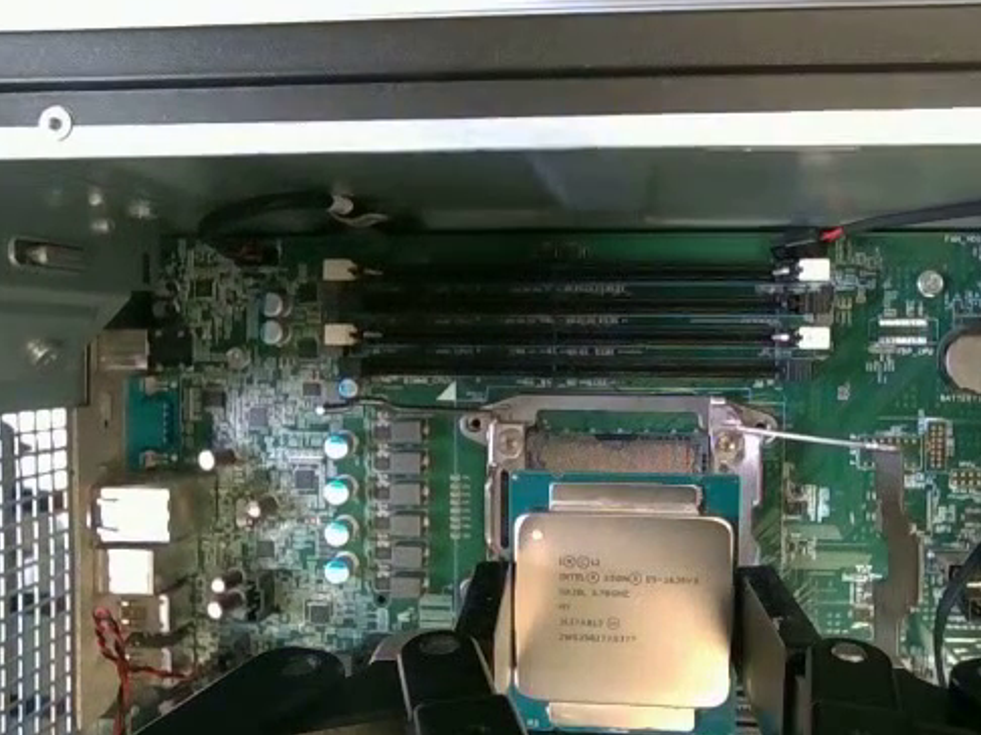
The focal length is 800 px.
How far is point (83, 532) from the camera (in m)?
0.242
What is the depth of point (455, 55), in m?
0.109
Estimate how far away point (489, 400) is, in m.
0.264
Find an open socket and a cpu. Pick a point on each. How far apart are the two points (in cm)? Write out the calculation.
Open socket: at (606, 449), depth: about 25.5 cm
Cpu: at (624, 612), depth: about 14.2 cm
Difference in the image plane: about 1.8 cm
Depth difference = 25.5 - 14.2 = 11.3 cm
Distance = sqrt(difference in the image plane^2 + depth difference^2) = sqrt(1.8^2 + 11.3^2) = 11.4 cm
